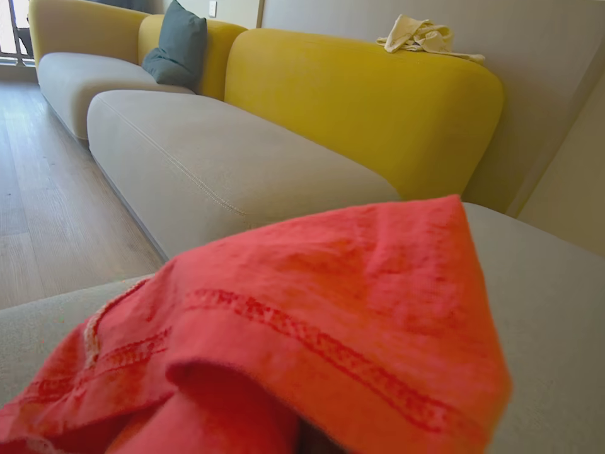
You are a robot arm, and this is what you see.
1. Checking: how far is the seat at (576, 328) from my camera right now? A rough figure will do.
37 centimetres
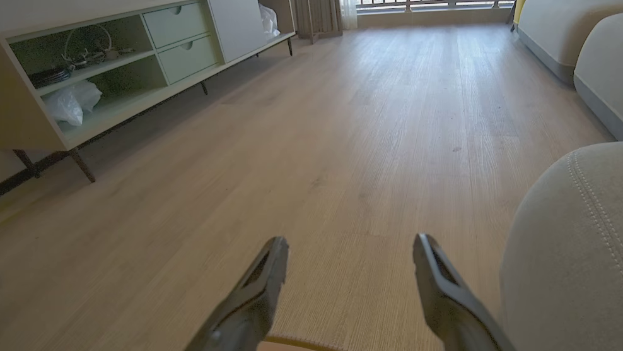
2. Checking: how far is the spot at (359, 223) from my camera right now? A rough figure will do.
81 centimetres
